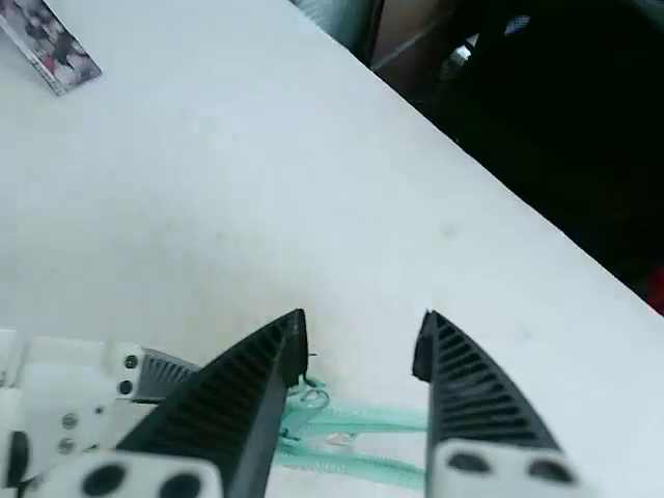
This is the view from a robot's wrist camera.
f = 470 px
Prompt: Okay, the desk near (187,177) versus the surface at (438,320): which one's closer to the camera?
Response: surface at (438,320)

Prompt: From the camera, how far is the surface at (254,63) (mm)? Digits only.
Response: 498

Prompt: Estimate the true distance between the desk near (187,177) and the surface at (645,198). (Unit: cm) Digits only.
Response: 54.2

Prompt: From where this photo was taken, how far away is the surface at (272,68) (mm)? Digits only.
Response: 500

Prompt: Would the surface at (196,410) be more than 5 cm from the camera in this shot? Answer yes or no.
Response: Yes

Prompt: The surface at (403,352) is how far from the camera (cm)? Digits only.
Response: 38.9

